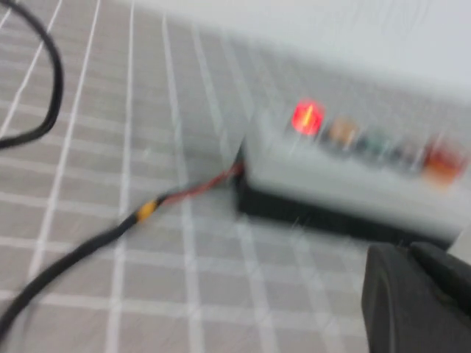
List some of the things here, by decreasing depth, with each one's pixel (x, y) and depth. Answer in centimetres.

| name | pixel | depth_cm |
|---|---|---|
| black cable | [51, 118] | 31.0 |
| black cable | [65, 263] | 27.1 |

